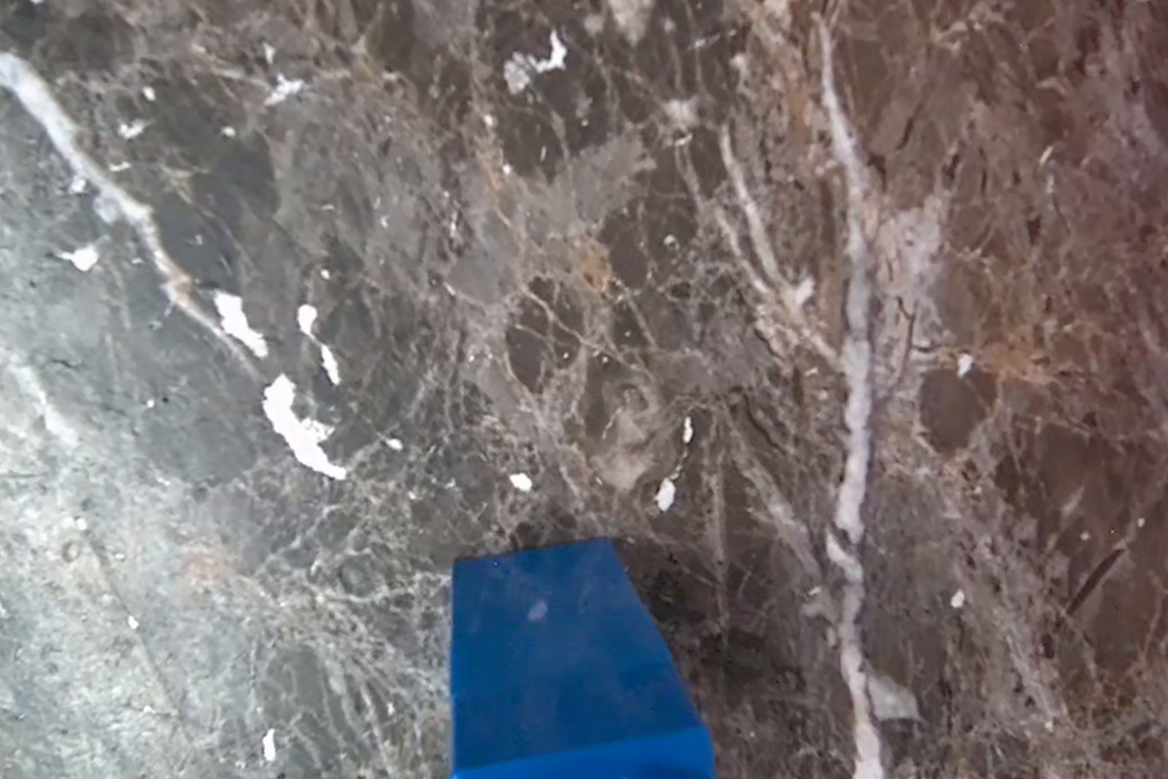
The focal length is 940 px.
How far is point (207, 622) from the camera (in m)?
0.182
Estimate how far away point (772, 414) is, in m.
0.186
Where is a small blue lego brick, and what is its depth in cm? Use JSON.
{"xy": [579, 733], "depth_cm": 11.7}
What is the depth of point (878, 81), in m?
0.177
